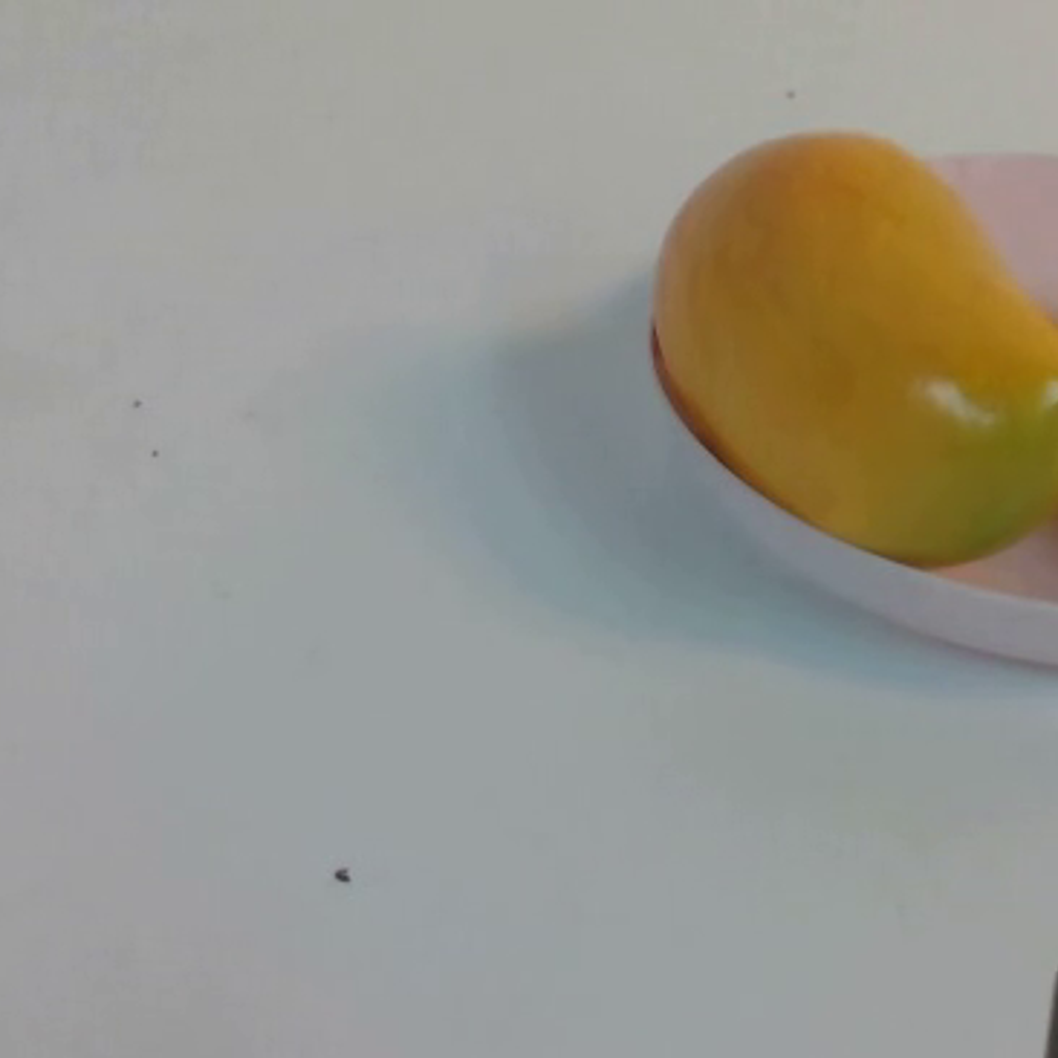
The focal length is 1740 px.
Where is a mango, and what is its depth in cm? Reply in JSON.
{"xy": [857, 354], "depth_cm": 29.9}
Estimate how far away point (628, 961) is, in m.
0.272
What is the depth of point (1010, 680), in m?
0.319
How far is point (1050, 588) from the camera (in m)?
0.332
